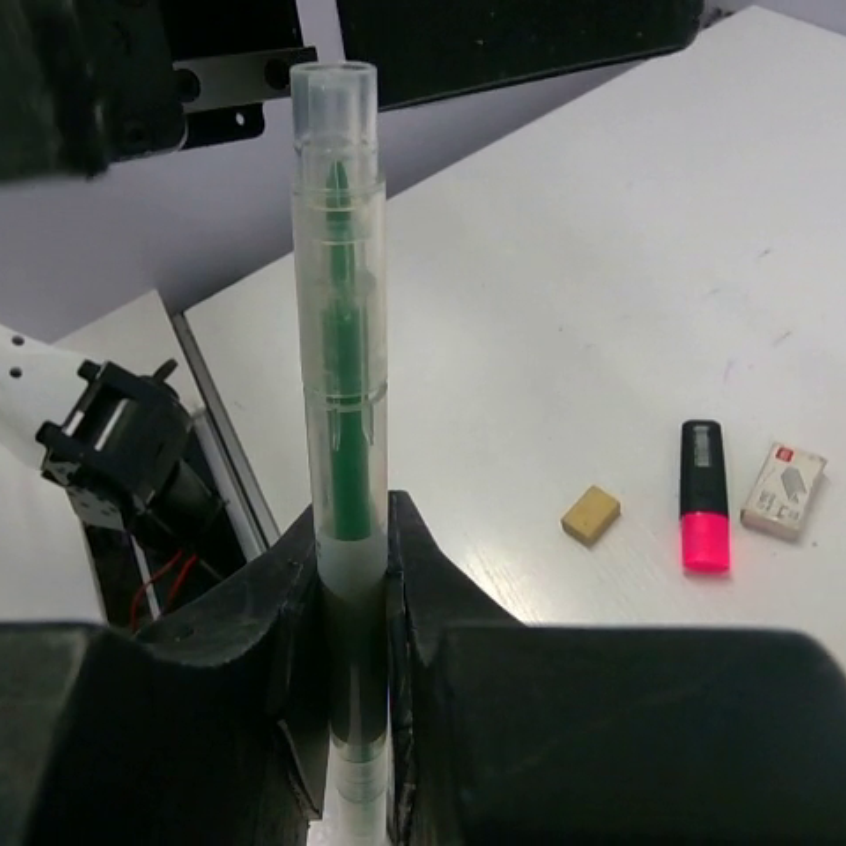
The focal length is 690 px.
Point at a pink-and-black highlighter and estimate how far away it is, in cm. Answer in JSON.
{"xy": [705, 550], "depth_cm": 39.7}
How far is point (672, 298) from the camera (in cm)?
53.4
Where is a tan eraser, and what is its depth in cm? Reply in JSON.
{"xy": [596, 510], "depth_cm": 43.4}
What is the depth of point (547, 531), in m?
0.447
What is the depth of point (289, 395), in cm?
58.2
